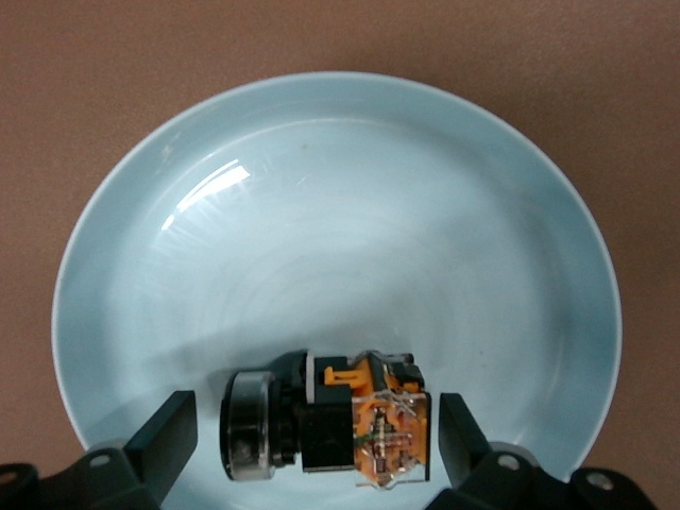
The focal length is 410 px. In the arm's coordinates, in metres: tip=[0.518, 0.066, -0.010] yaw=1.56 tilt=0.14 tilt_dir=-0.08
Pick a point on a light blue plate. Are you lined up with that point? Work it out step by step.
Light blue plate: at (326, 213)
Going straight down, the gripper lands at: (317, 415)
Offset right in the picture ≈ 0.006 m
Offset up in the picture ≈ 0.082 m
Picture right, in the arm's axes = (cos(yaw), sin(yaw)) = (cos(1.56), sin(1.56)) = (0.011, 1.000)
Picture up, in the arm's axes = (-sin(yaw), cos(yaw)) = (-1.000, 0.011)
Move = offset right × picture right + offset up × picture up = 0.006 × (0.011, 1.000) + 0.082 × (-1.000, 0.011) = (-0.082, 0.007) m
New position = tip + move = (0.518, 0.066) + (-0.082, 0.007) = (0.436, 0.073) m
Distance to move = √((-0.082)² + 0.007²) = 0.082 m
Lined up (within 0.02 m)? 0.082 ≥ 0.02, so no
